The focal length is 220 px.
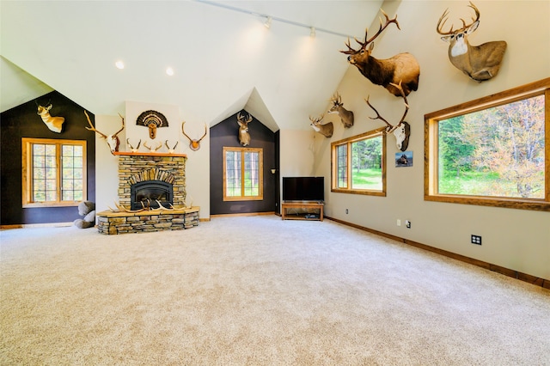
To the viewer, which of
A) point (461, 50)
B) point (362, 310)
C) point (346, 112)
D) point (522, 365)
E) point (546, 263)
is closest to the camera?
point (522, 365)

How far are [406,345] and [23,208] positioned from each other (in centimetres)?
846

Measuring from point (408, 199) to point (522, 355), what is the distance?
286 cm

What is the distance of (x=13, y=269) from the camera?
305 centimetres

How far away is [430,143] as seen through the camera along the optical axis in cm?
375

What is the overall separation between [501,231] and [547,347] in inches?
66.3

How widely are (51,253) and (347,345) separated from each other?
15.6 feet

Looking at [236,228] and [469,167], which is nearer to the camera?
[469,167]

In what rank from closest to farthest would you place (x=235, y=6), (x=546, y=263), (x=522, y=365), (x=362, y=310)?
(x=522, y=365), (x=362, y=310), (x=546, y=263), (x=235, y=6)

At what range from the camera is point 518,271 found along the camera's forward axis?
271 centimetres

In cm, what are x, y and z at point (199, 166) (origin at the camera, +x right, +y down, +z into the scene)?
(-212, -47, 634)

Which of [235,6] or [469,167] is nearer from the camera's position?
[469,167]

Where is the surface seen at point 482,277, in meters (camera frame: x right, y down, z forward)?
(2.53, 1.16, 2.73)

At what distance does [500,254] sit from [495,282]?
1.56ft

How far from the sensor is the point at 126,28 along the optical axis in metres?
4.52

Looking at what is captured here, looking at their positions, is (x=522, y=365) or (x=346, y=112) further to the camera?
(x=346, y=112)

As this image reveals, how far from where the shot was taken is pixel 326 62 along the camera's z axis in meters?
5.70

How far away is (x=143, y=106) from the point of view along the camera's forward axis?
18.9 feet

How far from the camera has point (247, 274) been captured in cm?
283

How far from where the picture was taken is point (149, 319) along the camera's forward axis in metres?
1.93

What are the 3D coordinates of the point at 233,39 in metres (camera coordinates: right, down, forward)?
(-0.92, -3.18, 4.95)

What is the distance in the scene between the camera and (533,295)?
2338 millimetres

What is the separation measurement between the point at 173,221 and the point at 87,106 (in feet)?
12.0
